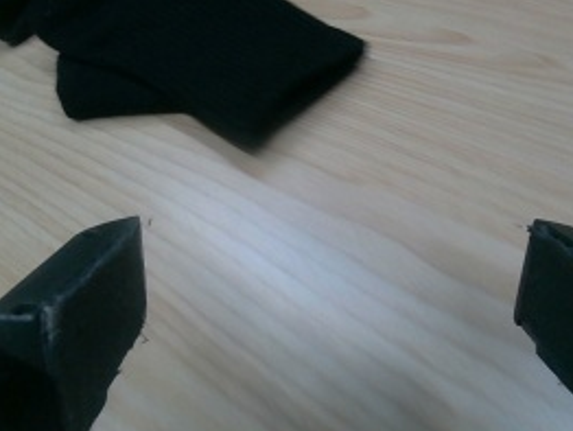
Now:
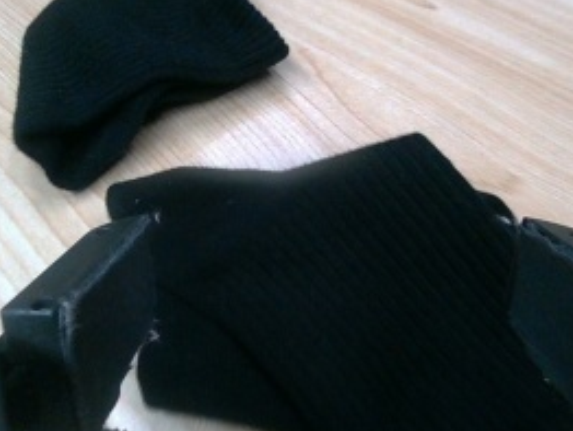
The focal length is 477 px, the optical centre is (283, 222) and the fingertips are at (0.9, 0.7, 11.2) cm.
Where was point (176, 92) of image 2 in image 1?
out of view
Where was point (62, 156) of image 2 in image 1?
[2, 18]
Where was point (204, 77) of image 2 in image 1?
out of view
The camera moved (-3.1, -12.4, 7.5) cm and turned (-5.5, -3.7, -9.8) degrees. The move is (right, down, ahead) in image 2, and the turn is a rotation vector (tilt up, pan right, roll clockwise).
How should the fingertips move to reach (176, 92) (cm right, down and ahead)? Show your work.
In image 1: out of view, so can't triangulate
Depth by eye ~ 16.9 cm
Right of the camera = (x - centre x) * depth / focal length = (176 - 283) * 16.9 / 477 = -3.8 cm
Down from the camera = (y - centre y) * depth / focal length = (92 - 222) * 16.9 / 477 = -4.6 cm
From the fingertips = (right, down, depth) - fingertips = (-3.8, -4.6, 16.9) - (0.9, 0.7, 11.2) = (-4.7, -5.3, 5.7) cm
Would the fingertips close on that exact spot? no
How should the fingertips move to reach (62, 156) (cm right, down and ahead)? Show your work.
In image 1: (2, 18)
Lens distortion: small
With the camera's turn undone = (2, 18) rotated by (5.5, 3.7, 9.8) degrees = (72, -75)
Shift in y = -75 - 156 = -231 px
Pixels from centre = -75 - 222 = -297 px
Depth = (focal length * move down - pixels from centre * move ahead) / shift = (477 * (-12.4) - (-297) * 7.5) / (-231) = (-5914.8 - (-2227.5)) / (-231) = -3687.3 / (-231) = 16.0 cm
Right of the camera = (x - centre x) * depth / focal length = (62 - 283) * 16.0 / 477 = -7.4 cm
Down from the camera = (y - centre y) * depth / focal length = (156 - 222) * 16.0 / 477 = -2.2 cm
From the fingertips = (right, down, depth) - fingertips = (-7.4, -2.2, 16.0) - (0.9, 0.7, 11.2) = (-8.3, -2.9, 4.8) cm
Would the fingertips close on that exact spot? no
